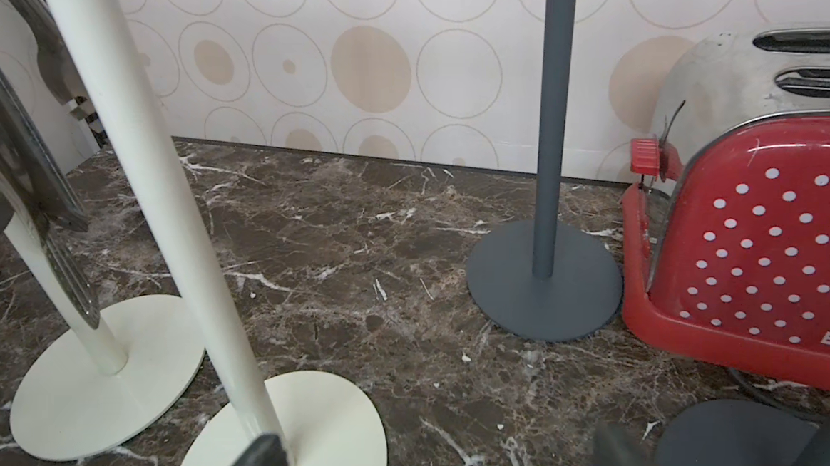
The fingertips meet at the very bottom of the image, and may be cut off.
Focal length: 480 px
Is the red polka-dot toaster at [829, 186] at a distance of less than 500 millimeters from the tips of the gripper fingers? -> yep
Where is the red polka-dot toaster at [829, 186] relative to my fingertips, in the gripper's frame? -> right 214 millimeters; down 33 millimeters; forward 175 millimeters
